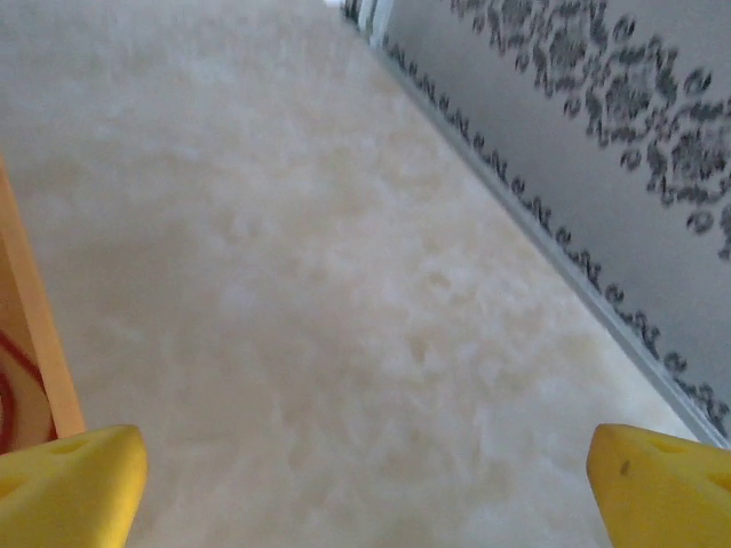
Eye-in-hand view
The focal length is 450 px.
**Report the depth value at pixel <545, 174>. In centimeters, please.**
36.2 cm

**Find the depth of pixel <158, 192>. In centimeters, please.**
24.4 cm

**What's the distance to pixel <213, 302> from the camera position, in centimeters?**
21.1 cm

**Which of these is closer to the viewer: pixel <304, 334> or pixel <479, 307>?**
pixel <304, 334>

**What depth does the camera see pixel <638, 303> at, in centimeters?**
31.8 cm

**Is pixel <633, 58> more distant from the camera than 64 cm? True or false?**
false

**Measure how far pixel <213, 302> and pixel <638, 303> are from each other. In centimeters, please.**
28.7 cm

